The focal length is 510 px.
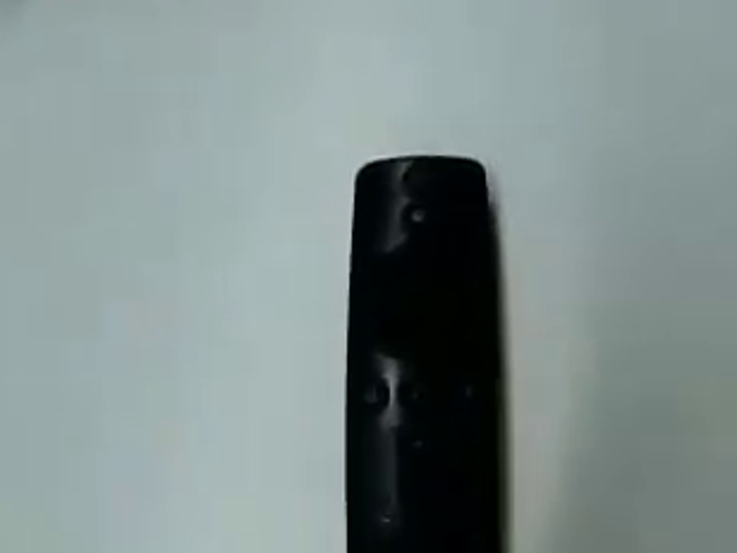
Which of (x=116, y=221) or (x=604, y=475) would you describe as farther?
(x=116, y=221)

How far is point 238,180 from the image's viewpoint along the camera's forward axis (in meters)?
0.168

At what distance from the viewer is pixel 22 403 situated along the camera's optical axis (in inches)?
6.18

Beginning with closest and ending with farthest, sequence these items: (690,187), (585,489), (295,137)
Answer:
(585,489) < (690,187) < (295,137)

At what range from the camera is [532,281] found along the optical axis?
0.456 ft

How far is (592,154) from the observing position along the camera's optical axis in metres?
0.150

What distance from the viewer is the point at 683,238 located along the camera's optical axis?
0.135 meters

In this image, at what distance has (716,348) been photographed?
0.122 m

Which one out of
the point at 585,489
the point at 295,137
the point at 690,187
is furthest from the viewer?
the point at 295,137

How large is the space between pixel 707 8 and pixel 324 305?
0.211m

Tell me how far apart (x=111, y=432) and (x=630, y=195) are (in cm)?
18.4

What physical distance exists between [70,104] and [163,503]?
189mm

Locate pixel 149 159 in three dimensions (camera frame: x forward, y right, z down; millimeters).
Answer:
(181, -86, -47)

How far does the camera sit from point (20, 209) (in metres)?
0.190

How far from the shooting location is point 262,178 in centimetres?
16.7

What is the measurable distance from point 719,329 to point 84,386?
207 mm

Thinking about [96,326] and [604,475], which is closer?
[604,475]

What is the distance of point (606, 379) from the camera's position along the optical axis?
12.6 centimetres

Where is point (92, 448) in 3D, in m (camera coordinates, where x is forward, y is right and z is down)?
(0.146, -0.095, 0.054)

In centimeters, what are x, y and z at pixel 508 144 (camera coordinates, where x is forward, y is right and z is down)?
(15.6, 4.4, -4.3)

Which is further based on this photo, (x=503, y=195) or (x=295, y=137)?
(x=295, y=137)

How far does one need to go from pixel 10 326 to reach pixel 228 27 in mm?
154

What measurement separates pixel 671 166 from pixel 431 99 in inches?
3.32
